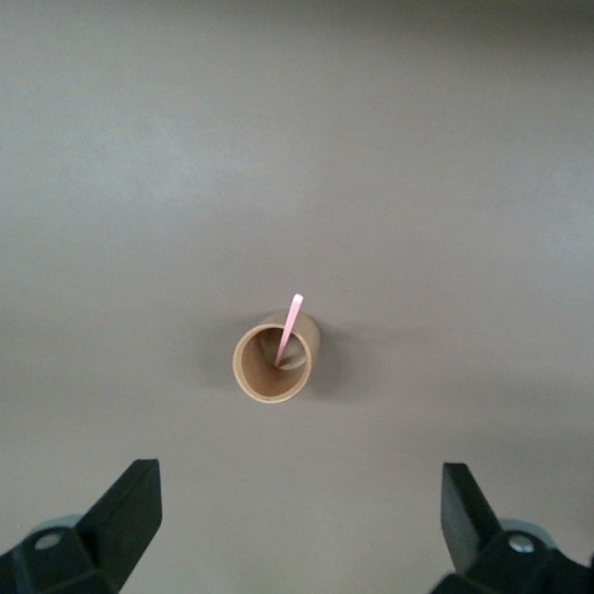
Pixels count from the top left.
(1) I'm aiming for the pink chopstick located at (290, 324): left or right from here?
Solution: Left.
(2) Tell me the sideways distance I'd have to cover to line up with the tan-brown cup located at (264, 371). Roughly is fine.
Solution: 0.07 meters to the left.
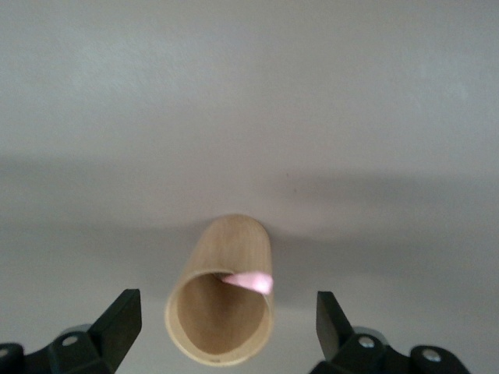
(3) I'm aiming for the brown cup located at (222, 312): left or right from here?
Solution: Left.
